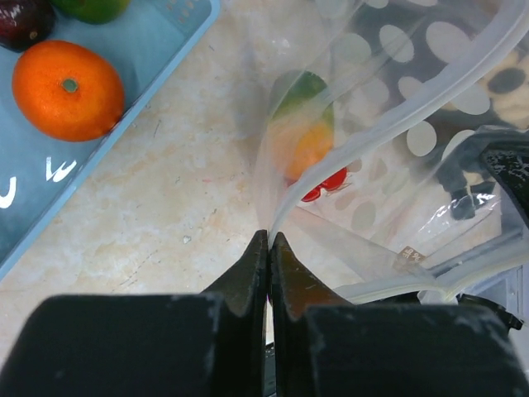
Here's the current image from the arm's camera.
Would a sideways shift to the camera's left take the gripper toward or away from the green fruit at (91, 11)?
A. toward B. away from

A. toward

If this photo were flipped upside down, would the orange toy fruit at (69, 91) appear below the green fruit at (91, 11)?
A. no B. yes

A. no

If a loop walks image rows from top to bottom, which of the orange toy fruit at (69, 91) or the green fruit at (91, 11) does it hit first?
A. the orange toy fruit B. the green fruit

B. the green fruit

